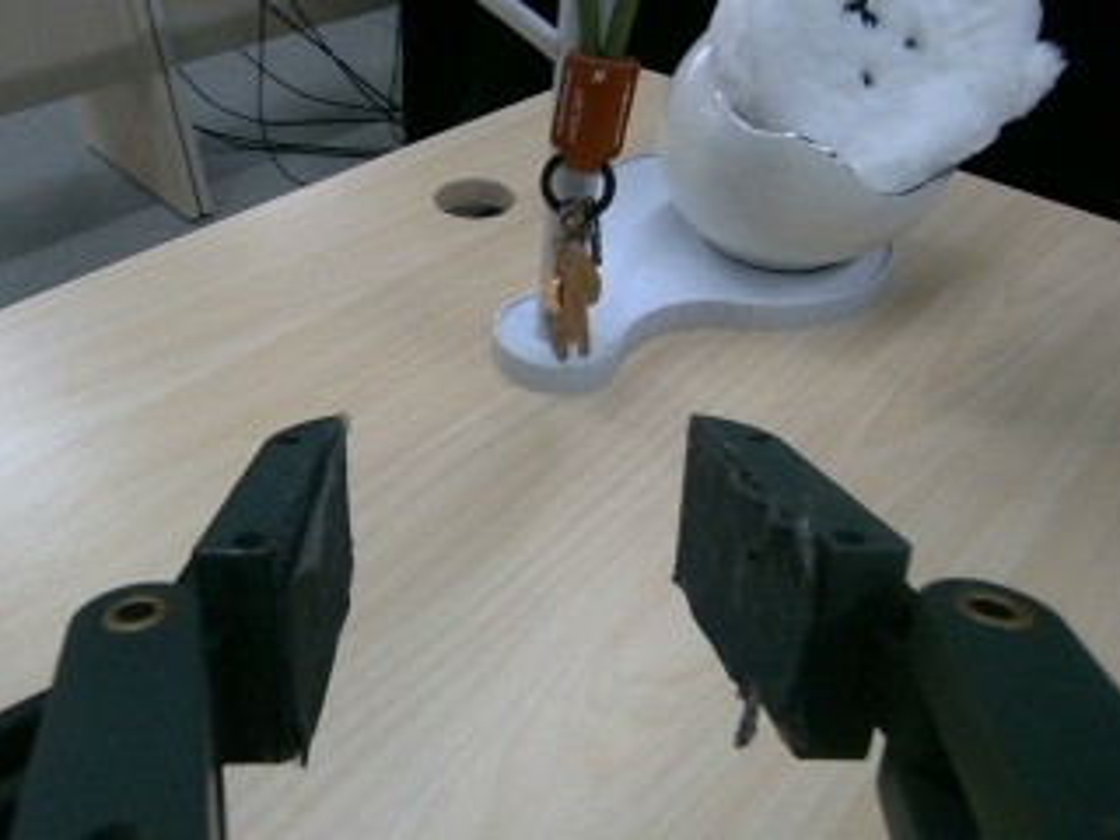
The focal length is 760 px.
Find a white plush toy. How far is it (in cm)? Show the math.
Pixel: (887, 78)
Endpoints: (729, 96), (1041, 96)
Apparent size = 1041 − 729 = 312 px
Real size ≈ 13.7 cm
Depth = focal length × real size / apparent size = 760 × 13.7 / 312 = 33.4 cm
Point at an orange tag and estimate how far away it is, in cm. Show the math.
Pixel: (596, 96)
Endpoints: (579, 168), (602, 62)
Apparent size = √((602 − 579)² + (168 − 62)²) = 108 px
Real size ≈ 3.5 cm
Depth = focal length × real size / apparent size = 760 × 3.5 / 108 = 24.6 cm
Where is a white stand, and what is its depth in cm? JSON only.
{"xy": [677, 288], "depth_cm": 36.4}
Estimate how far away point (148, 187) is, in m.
1.783
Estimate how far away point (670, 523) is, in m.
0.283
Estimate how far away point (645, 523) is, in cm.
28.3
